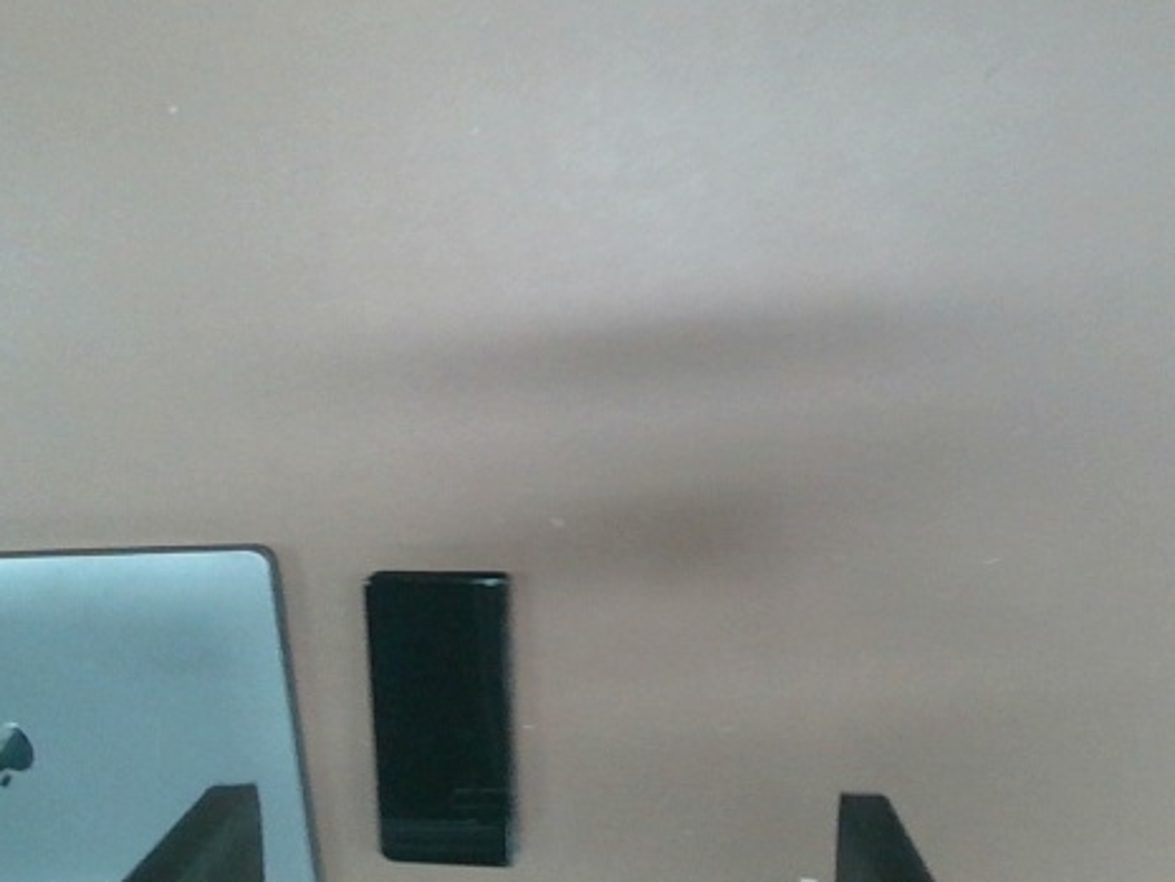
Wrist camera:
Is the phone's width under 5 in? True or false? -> true
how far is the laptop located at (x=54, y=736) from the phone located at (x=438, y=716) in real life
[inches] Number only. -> 8.1
